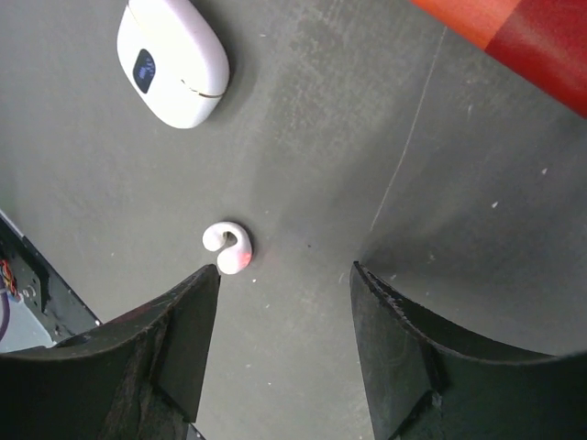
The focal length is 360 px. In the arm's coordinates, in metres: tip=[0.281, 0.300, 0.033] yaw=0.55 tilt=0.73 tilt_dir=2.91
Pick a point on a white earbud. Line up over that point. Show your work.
White earbud: pixel (235, 257)
Going straight down, the gripper lands at: (309, 252)
Offset right in the picture ≈ -0.036 m
Offset up in the picture ≈ -0.009 m
Picture right, in the arm's axes = (cos(yaw), sin(yaw)) = (cos(0.55), sin(0.55)) = (0.853, 0.523)
Picture up, in the arm's axes = (-sin(yaw), cos(yaw)) = (-0.523, 0.853)
Move = offset right × picture right + offset up × picture up = -0.036 × (0.853, 0.523) + (-0.009) × (-0.523, 0.853) = (-0.026, -0.027) m
Goal = tip + move = (0.281, 0.300) + (-0.026, -0.027) = (0.255, 0.273) m
Length of the move = √((-0.026)² + (-0.027)²) = 0.037 m
Lined up before the move (within 0.02 m)? 0.037 ≥ 0.02, so no
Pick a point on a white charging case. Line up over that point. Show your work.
White charging case: pixel (171, 55)
Going straight down, the gripper lands at: (309, 252)
Offset right in the picture ≈ -0.049 m
Offset up in the picture ≈ 0.081 m
Picture right, in the arm's axes = (cos(yaw), sin(yaw)) = (cos(0.55), sin(0.55)) = (0.853, 0.523)
Picture up, in the arm's axes = (-sin(yaw), cos(yaw)) = (-0.523, 0.853)
Move = offset right × picture right + offset up × picture up = -0.049 × (0.853, 0.523) + 0.081 × (-0.523, 0.853) = (-0.084, 0.043) m
Goal = tip + move = (0.281, 0.300) + (-0.084, 0.043) = (0.197, 0.343) m
Length of the move = √((-0.084)² + 0.043²) = 0.094 m
Lined up before the move (within 0.02 m)? 0.094 ≥ 0.02, so no
